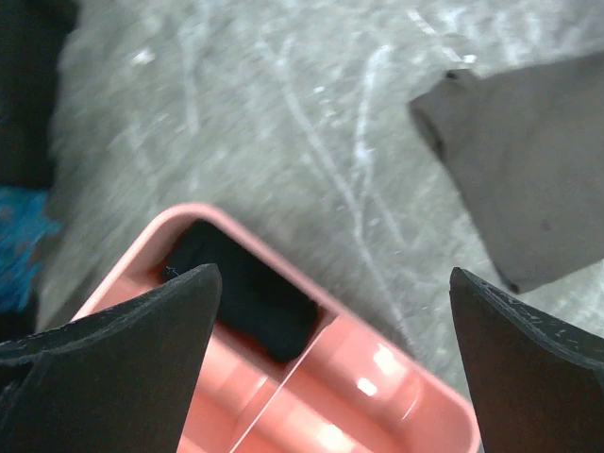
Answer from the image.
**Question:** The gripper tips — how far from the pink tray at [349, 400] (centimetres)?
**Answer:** 20.6 centimetres

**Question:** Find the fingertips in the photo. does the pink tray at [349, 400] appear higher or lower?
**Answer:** lower

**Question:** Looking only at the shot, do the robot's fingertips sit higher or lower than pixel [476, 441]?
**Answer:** higher

